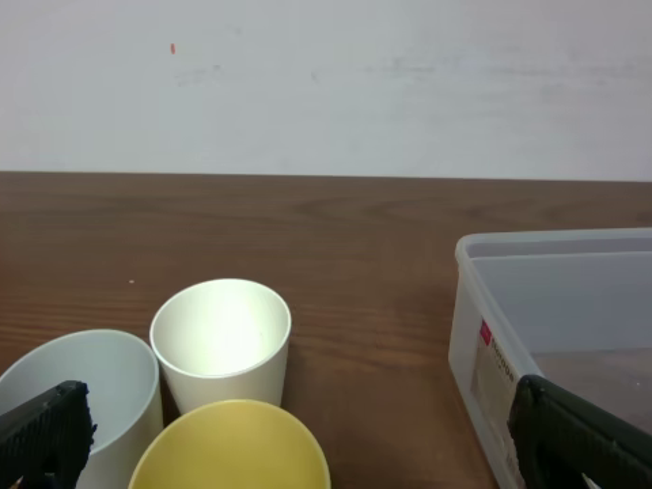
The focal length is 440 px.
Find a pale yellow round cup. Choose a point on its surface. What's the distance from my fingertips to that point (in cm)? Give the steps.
Where the fingertips would meet: at (289, 401), depth ≈ 9.5 cm
Pale yellow round cup: at (237, 446), depth ≈ 20.4 cm
Forward = object depth - fingertip depth = 20.4 - 9.5 = 10.9 cm
Right of the fingertips ≈ -2.5 cm
Down from the fingertips ≈ 5.9 cm
Total distance = √(forward² + right² + down²) = √(10.9² + (-2.5)² + 5.9²) = 12.6 cm
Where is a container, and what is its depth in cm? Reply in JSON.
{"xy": [590, 306], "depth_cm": 30.6}
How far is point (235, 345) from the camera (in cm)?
28.5
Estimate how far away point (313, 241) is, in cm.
46.9
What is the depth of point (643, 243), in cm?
31.0
